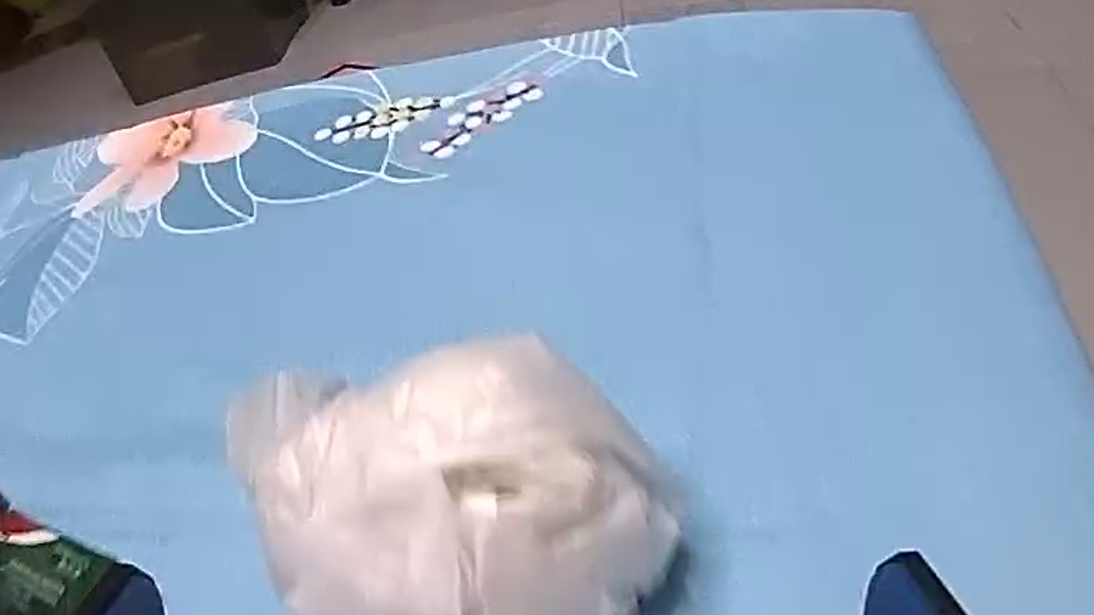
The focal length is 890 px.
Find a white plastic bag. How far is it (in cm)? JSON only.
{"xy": [466, 518], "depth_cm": 14.4}
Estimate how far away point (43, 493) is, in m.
0.25
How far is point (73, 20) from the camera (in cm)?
251.1
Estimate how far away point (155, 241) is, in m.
0.35
